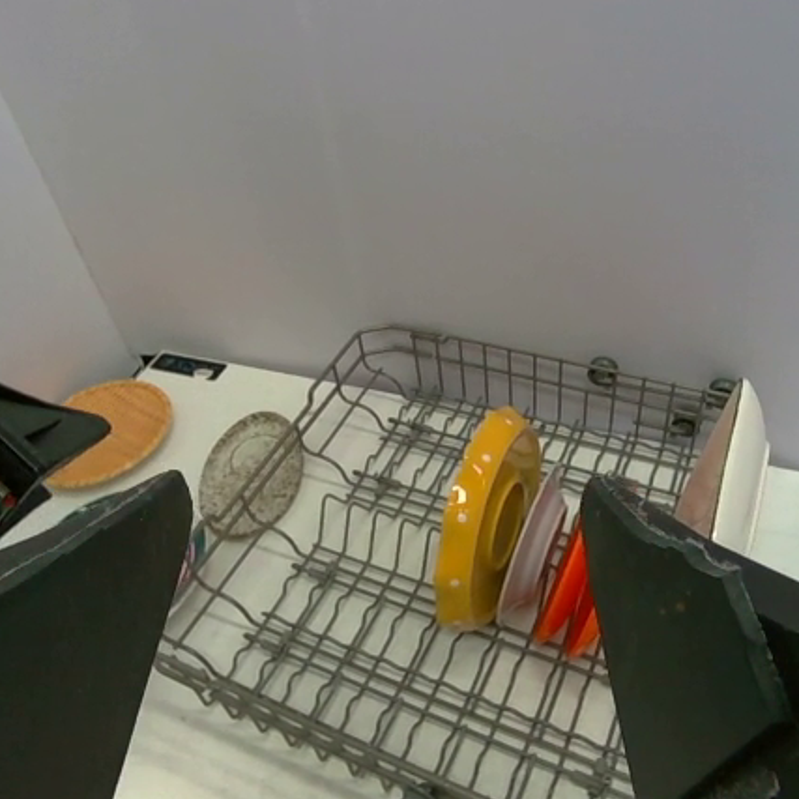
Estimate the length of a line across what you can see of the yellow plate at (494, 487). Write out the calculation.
True size ≈ 17.7 cm
Edges: (447, 625), (519, 414)
Size in pixels = sqrt((519 - 447)^2 + (625 - 414)^2) = 223 px
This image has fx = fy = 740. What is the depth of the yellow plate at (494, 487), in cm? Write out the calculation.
Depth = focal length * true size / size in pixels = 740 * 17.7 / 223 = 58.7 cm
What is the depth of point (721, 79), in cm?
53.7
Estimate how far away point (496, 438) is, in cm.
57.0
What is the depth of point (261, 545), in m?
0.758
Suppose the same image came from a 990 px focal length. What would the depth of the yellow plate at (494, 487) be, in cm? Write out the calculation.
Depth = focal length * true size / size in pixels = 990 * 17.7 / 223 = 78.6 cm
